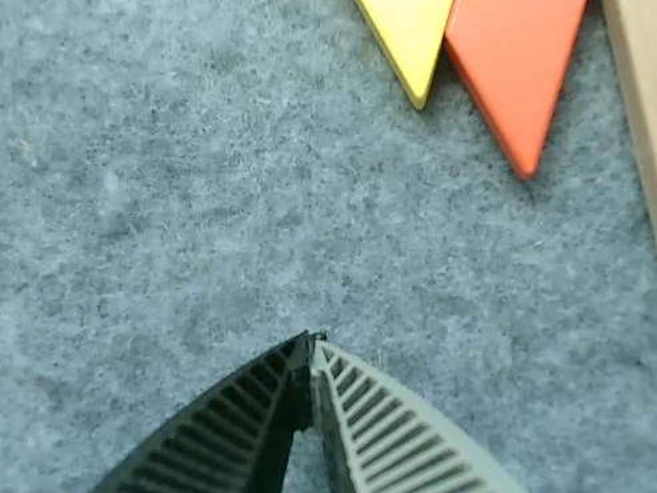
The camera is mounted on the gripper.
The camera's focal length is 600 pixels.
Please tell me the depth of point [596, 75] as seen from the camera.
12.9 cm.

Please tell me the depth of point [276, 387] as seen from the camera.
11.2 cm.

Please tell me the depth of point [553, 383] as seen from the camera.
12.5 cm.

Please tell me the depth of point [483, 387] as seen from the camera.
12.8 cm.

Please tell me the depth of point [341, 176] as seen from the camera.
13.6 cm.

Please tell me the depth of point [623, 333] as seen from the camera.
12.4 cm.

